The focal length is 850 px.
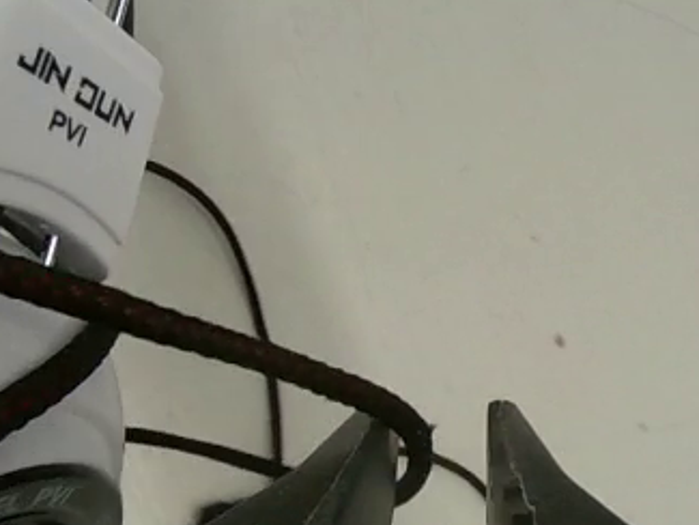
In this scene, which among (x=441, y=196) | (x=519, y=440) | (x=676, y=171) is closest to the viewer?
(x=519, y=440)

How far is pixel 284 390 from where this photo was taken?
364 millimetres

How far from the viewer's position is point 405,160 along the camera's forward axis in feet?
1.345

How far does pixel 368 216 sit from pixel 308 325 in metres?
0.060

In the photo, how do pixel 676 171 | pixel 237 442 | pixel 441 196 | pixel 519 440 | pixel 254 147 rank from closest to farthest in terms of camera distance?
1. pixel 519 440
2. pixel 237 442
3. pixel 254 147
4. pixel 441 196
5. pixel 676 171

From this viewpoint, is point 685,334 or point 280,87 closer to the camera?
point 280,87

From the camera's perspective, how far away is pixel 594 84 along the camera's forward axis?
1.538ft

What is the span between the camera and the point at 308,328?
0.374 meters

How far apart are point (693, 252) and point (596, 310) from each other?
86mm

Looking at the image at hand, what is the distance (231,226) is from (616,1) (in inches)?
10.81

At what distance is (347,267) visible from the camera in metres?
0.387

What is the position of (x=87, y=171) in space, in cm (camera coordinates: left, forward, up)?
(4.7, 16.5, 1.6)

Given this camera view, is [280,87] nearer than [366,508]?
No

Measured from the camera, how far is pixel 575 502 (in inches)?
3.63

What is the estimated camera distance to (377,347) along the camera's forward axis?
386 millimetres

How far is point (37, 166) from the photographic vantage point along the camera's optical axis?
156 mm

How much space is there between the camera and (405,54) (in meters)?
0.421

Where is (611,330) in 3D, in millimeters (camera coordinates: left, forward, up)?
(-143, 443, -37)

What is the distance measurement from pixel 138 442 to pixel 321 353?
0.084 metres

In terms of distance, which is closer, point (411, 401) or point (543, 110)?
point (411, 401)

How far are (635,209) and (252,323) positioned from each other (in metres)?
0.233

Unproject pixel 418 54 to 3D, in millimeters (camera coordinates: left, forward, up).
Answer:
(-35, 424, 102)
